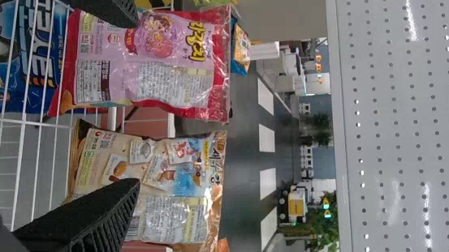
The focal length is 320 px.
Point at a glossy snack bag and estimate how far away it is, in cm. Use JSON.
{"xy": [168, 63], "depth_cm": 44.1}
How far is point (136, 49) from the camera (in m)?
0.432
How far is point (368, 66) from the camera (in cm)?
43.9
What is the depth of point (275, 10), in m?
2.010
